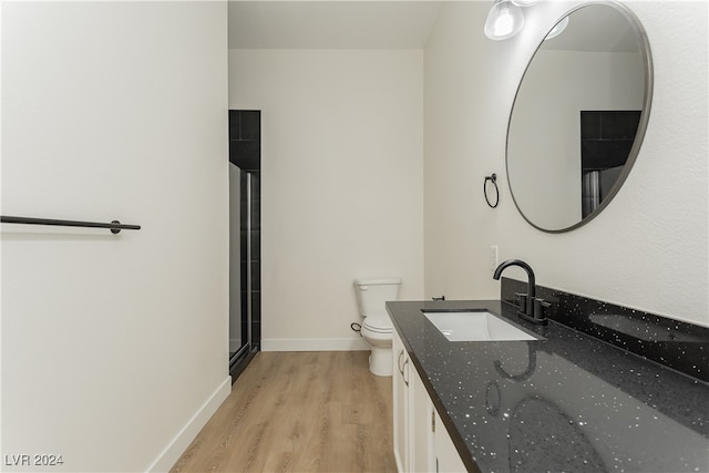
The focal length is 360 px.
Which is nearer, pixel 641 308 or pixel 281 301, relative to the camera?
pixel 641 308

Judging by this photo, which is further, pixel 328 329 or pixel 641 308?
pixel 328 329

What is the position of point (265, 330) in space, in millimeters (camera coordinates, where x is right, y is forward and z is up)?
(-835, 3328, -881)

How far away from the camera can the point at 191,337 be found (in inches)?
73.6

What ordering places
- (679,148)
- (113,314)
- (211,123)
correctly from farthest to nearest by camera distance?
1. (211,123)
2. (113,314)
3. (679,148)

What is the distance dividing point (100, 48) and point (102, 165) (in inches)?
15.8

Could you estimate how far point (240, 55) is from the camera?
130 inches

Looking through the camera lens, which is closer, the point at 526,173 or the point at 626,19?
the point at 626,19

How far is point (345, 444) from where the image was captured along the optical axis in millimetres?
1820

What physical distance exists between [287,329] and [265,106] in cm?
209

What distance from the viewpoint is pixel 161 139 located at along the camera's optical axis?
160 cm

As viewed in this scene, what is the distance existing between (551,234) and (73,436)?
1737mm

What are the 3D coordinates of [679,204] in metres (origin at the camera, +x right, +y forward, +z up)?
(0.75, 0.82, 0.07)

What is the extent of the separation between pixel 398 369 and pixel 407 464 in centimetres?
33

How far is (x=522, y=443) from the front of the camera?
51cm

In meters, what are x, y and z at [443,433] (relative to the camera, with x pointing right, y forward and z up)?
(0.18, 0.73, -0.41)

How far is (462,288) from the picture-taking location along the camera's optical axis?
2.27 metres

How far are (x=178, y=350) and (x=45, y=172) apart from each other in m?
1.04

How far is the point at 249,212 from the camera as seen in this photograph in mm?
3219

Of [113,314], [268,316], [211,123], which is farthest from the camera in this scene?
[268,316]

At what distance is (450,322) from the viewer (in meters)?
1.44

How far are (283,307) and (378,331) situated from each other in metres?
1.09

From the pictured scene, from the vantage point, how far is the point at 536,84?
140cm
